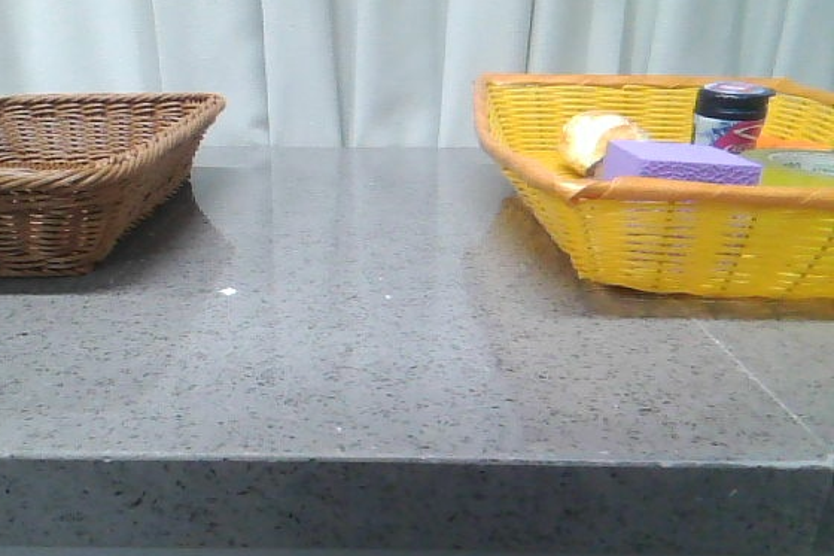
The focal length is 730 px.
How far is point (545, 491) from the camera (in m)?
0.253
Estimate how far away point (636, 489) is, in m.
0.252
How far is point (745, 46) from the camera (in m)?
0.823
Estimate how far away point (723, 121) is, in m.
0.524
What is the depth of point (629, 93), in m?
0.668
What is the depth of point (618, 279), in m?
0.371
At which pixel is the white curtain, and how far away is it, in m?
(286, 72), 0.798 m
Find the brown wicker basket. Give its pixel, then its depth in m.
(140, 148), 0.669 m
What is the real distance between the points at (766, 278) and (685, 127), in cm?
37.2
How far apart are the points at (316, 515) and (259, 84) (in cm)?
66.9
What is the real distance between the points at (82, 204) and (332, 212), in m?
0.511
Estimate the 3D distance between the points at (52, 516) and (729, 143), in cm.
50.7
